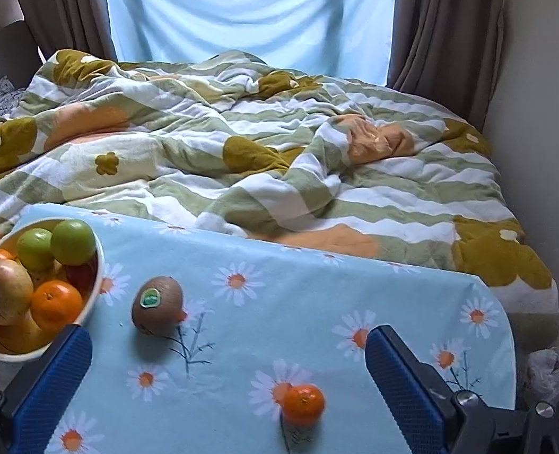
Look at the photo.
Is the distance from the camera to the surface at 25,53 smaller than the distance from the camera to the surface at 489,278? (Y/N)

N

How far is the surface at 84,390 from me, looking through this camera in centimetres? Digits only.

24.6

What's the z-distance of the surface at 40,29 from the camera in centimetres? Digits only.

105.2

Work out which of the surface at 298,378 and the surface at 147,104 is closer to the camera.

surface at 298,378

